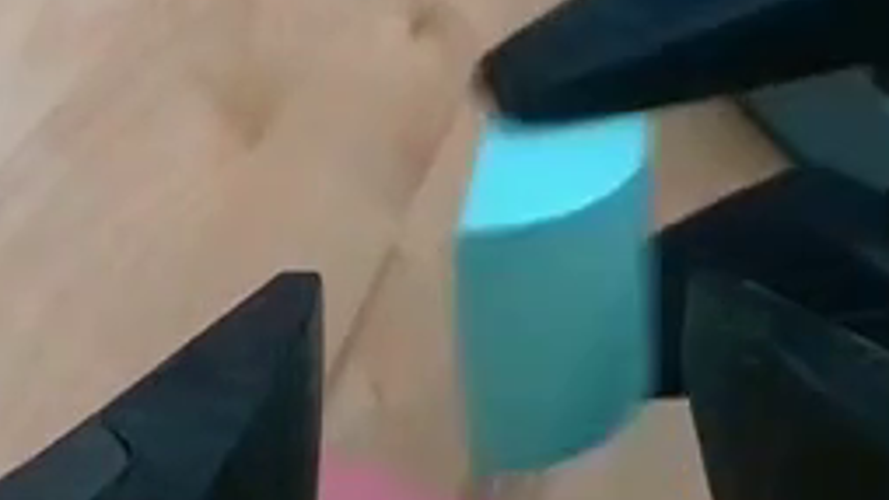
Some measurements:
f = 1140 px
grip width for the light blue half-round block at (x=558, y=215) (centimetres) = 2.0
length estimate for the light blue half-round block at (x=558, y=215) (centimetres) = 3.4
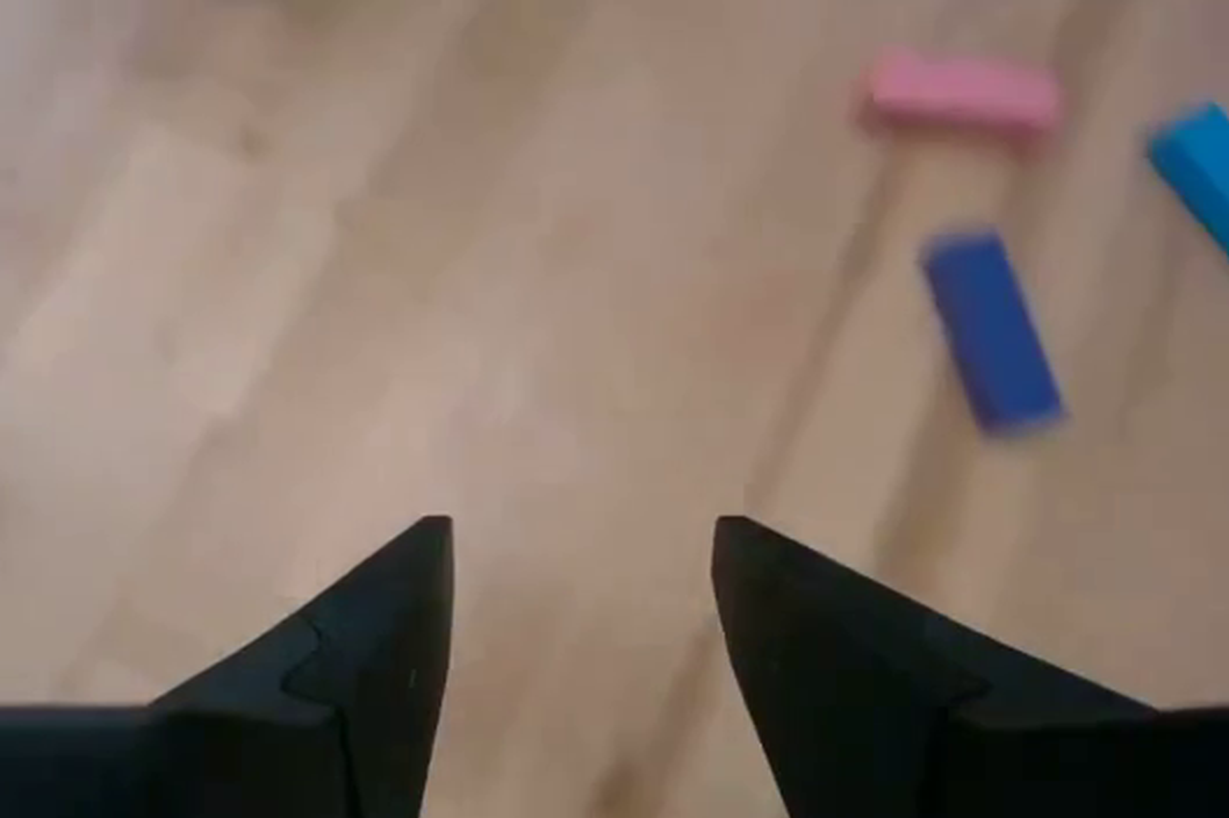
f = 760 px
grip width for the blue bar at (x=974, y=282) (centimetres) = 3.0
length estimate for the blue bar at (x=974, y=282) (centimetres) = 7.9
